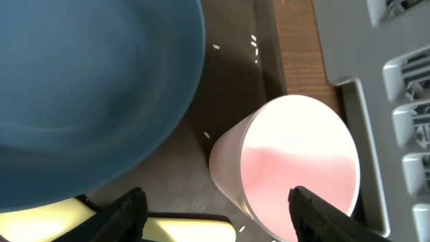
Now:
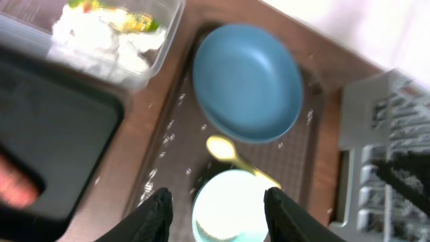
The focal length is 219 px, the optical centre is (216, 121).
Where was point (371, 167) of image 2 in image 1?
[413, 105]
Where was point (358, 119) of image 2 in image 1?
[354, 14]
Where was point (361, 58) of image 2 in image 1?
out of view
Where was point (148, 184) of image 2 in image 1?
out of view
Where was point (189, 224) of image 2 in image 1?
out of view
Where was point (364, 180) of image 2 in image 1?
[404, 138]
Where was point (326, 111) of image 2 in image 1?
[286, 23]
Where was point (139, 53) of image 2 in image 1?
out of view
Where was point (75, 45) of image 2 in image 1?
out of view
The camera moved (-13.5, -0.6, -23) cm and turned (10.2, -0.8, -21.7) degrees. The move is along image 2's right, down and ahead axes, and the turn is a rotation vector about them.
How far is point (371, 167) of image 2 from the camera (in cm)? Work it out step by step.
Match in image 1: (413, 105)
Lens distortion: small
Without the rotation = (413, 105) rotated by (-10.2, 0.8, 21.7) degrees = (409, 222)
Disparity in y = 222 - 167 = 55 px
Pixels from centre = 222 - 121 = 101 px
Depth = (focal length · move down - pixels from centre · move ahead) / disparity = (219 · (-0.6) - 101 · (-23)) / 55 = (-131.4 - (-2323)) / 55 = 2191.6 / 55 = 39.8 cm
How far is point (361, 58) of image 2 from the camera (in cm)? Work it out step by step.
Match in image 1: out of view, so can't triangulate
Estimated depth ≈ 56.4 cm
